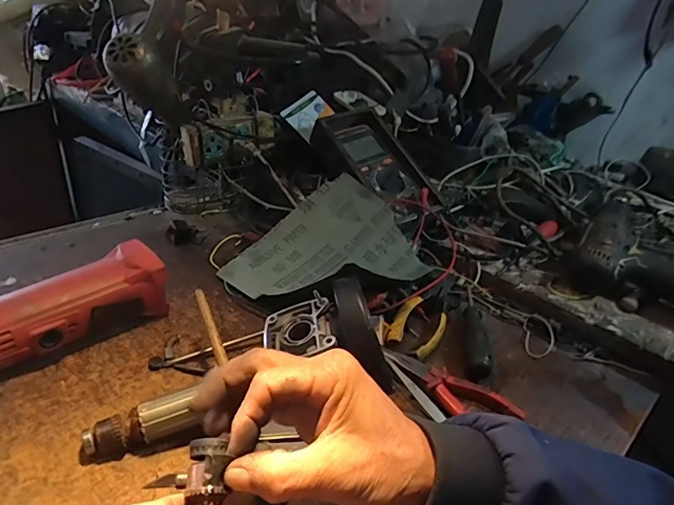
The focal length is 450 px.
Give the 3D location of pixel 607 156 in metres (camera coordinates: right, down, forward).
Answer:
(0.553, -0.197, 0.978)

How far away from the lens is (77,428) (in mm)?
334

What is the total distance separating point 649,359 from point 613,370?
0.03 metres

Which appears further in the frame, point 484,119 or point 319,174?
point 484,119

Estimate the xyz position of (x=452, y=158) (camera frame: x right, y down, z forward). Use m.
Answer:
(0.202, -0.167, 0.817)

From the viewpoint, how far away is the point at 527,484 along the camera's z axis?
25.2 centimetres

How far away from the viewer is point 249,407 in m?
0.24

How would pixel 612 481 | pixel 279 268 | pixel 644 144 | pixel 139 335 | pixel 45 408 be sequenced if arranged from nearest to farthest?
pixel 612 481, pixel 45 408, pixel 139 335, pixel 279 268, pixel 644 144

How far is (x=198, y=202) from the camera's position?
0.65 meters

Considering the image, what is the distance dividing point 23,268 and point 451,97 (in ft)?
2.70

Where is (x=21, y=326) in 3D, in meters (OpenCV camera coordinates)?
(-0.259, 0.061, 0.350)

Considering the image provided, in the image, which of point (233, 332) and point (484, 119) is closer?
point (233, 332)

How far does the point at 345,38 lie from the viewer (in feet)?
3.17

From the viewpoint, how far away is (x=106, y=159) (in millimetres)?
959

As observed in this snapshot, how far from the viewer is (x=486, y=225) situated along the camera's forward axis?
0.70 meters

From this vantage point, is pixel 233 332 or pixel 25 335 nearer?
pixel 25 335

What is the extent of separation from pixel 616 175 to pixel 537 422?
2.214 feet

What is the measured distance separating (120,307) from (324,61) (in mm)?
700

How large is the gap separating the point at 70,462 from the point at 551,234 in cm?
66.4

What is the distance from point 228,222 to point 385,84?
1.403 ft

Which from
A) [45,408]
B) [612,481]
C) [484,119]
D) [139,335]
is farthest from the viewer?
[484,119]

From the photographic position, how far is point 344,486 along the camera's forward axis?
22.6 centimetres

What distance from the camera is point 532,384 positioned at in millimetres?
471
